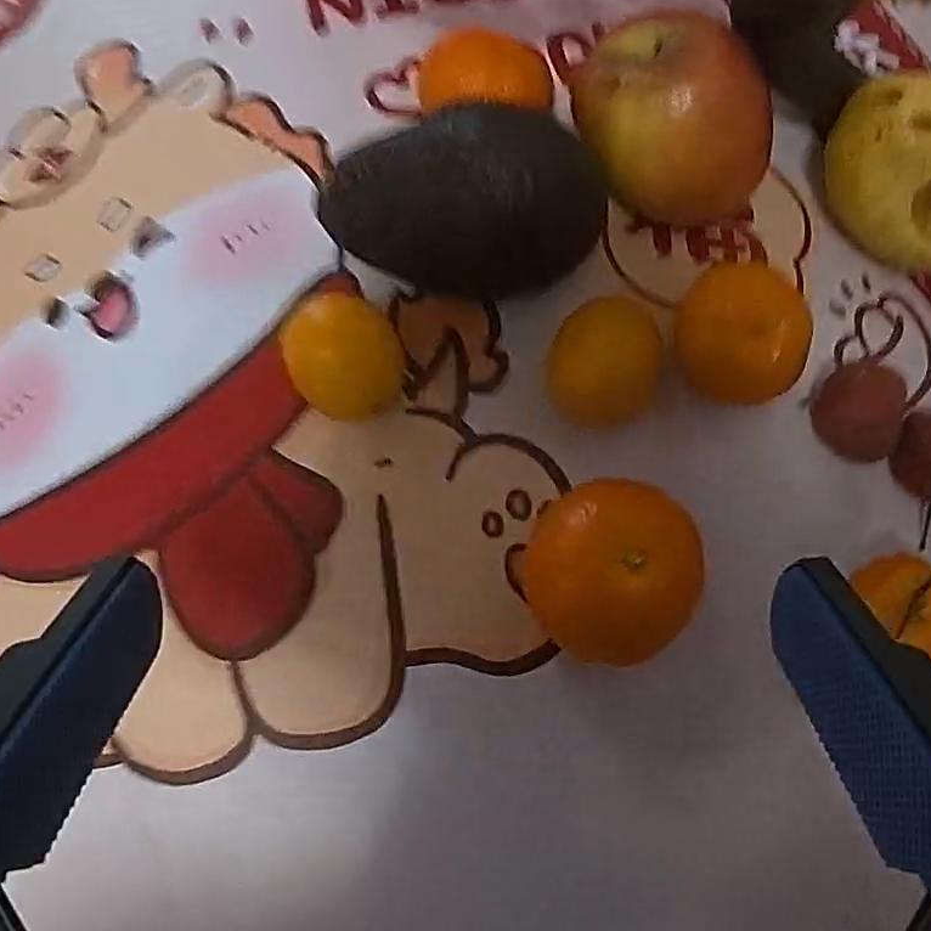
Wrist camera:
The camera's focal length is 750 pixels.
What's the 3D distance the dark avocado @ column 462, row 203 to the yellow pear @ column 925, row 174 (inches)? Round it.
6 inches
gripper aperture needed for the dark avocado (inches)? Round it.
2 inches
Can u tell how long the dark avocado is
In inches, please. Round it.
3 inches
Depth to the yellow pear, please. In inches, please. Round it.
8 inches
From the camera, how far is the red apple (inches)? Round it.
8 inches
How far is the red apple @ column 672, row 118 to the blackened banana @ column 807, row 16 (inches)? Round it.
2 inches
